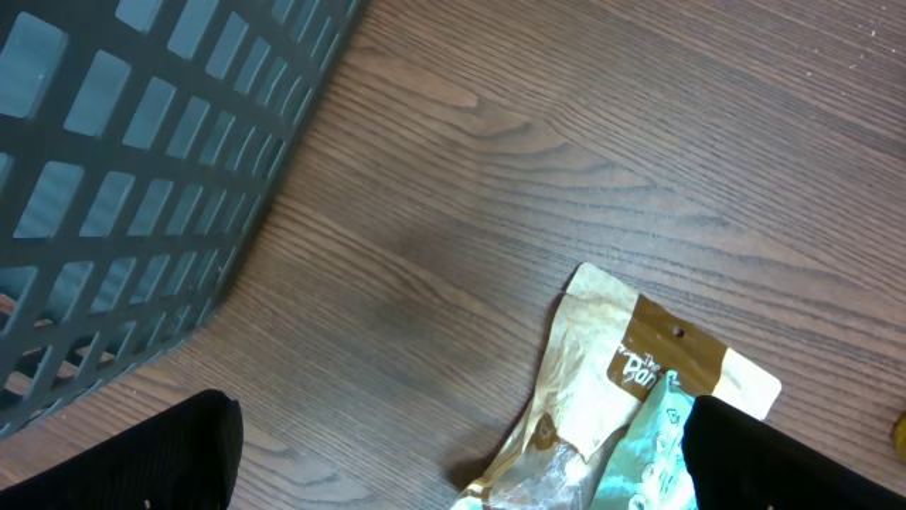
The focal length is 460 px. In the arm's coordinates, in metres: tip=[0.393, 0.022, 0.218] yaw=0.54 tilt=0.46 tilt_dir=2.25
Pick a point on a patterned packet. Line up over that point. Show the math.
Patterned packet: pixel (617, 342)
Going straight down, the gripper lands at: (473, 304)
Gap right in the picture ≈ 0.094 m
Gap up in the picture ≈ -0.020 m
Picture right, in the arm's axes = (cos(yaw), sin(yaw)) = (cos(0.54), sin(0.54)) = (0.858, 0.514)
Picture up, in the arm's axes = (-sin(yaw), cos(yaw)) = (-0.514, 0.858)
Move = gap right × picture right + gap up × picture up = 0.094 × (0.858, 0.514) + (-0.020) × (-0.514, 0.858) = (0.091, 0.031) m
Goal = tip + move = (0.393, 0.022) + (0.091, 0.031) = (0.484, 0.053) m
Distance to move = √(0.091² + 0.031²) = 0.096 m
Lined up already (within 0.02 m)? 0.096 ≥ 0.02, so no
